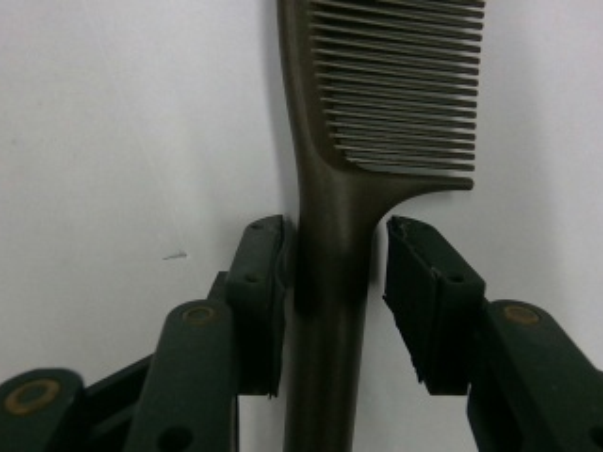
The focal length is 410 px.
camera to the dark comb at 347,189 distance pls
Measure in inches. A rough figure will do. 3 in
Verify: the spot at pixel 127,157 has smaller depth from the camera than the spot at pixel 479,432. no
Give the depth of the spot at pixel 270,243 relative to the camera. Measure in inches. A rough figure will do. 3 in
